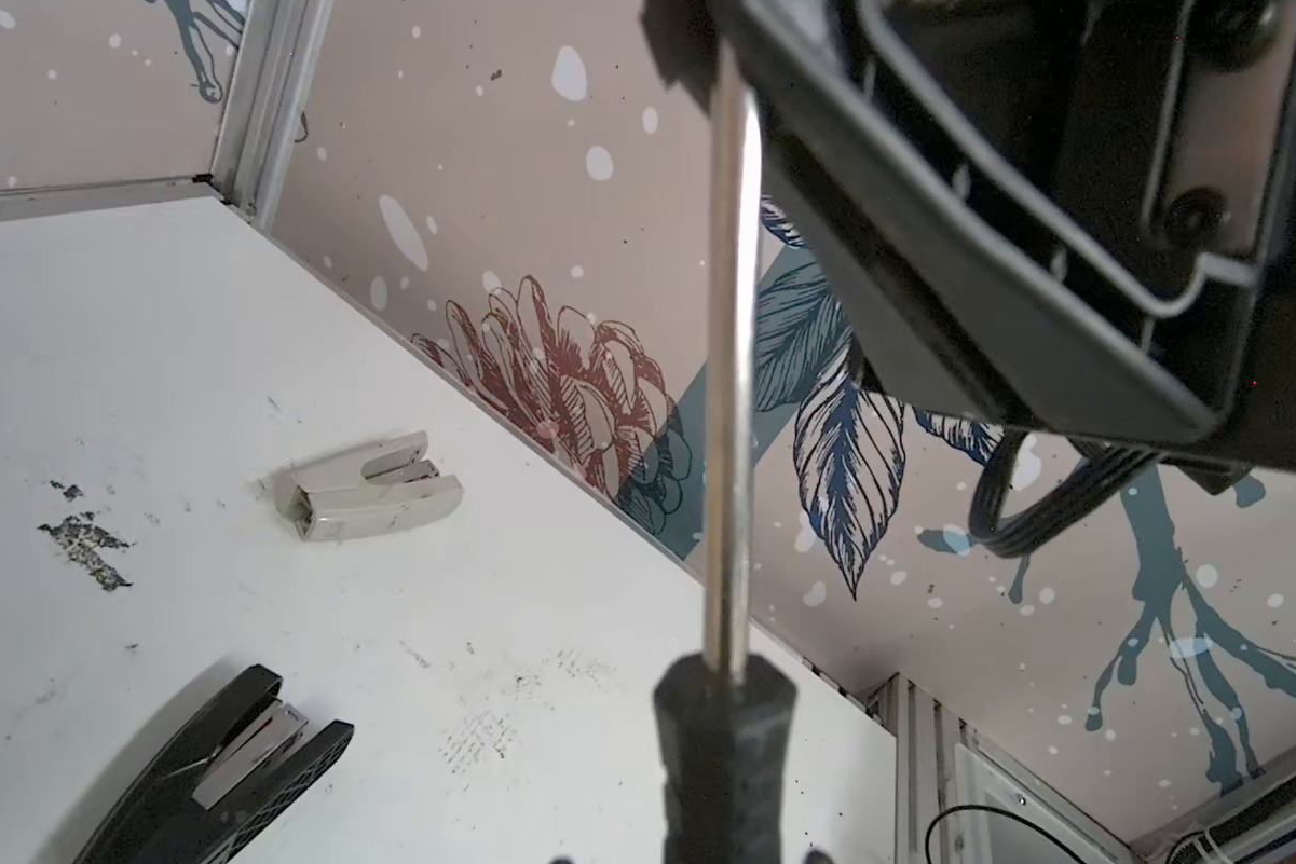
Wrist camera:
(1) Is the white stapler @ (370, 487) thinner than 0.08 meters across? Answer yes or no.
Solution: Yes.
(2) To reach the white stapler @ (370, 487), which way would the black ribbed handle need to slide across the image, right or left?
Solution: Left.
(3) In the camera's frame, what displacement brings the white stapler @ (370, 487) to where the black stapler @ (201, 799) is? Give left/right, up/down and forward/back.
Solution: 0.002 meters left, 0.112 meters down and 0.152 meters back.
(4) Benchmarked against the black stapler @ (201, 799), is the black ribbed handle farther or closer from the viewer's standpoint?
Solution: Closer.
(5) On screen, must the white stapler @ (370, 487) move down or up to reach the black ribbed handle?
Solution: Down.
